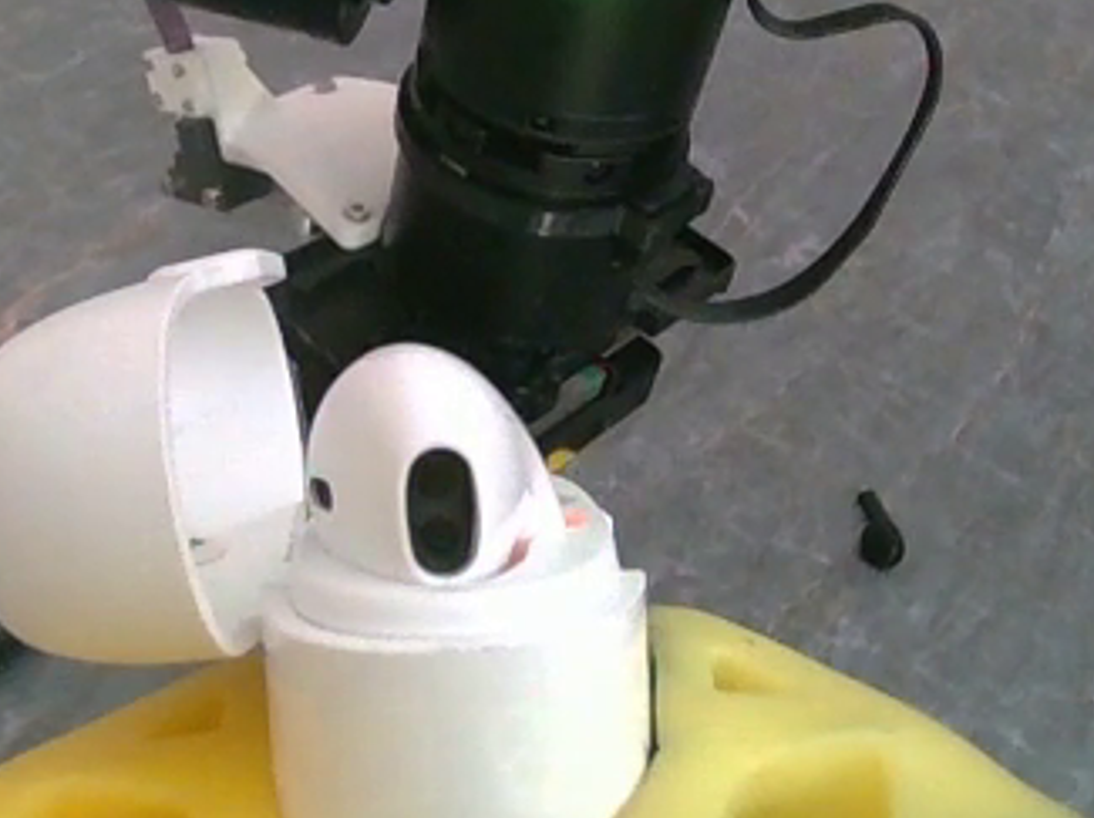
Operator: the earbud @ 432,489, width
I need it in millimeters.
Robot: 13 mm wide.
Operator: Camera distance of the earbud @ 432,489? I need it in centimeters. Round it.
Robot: Depth: 7 cm.
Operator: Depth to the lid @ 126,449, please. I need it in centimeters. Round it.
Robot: I'd say 6 cm.
